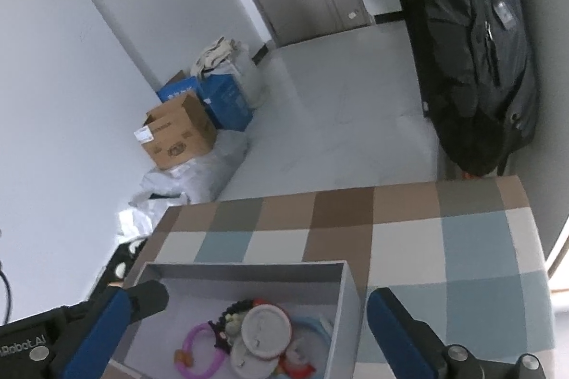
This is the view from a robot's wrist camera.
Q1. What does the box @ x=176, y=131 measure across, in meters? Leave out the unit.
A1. 0.294

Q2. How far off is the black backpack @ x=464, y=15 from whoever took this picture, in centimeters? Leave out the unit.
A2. 21.5

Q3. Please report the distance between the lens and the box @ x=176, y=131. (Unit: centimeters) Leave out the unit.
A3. 111.8

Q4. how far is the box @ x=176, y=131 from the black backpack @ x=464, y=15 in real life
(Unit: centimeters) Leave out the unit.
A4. 105.0

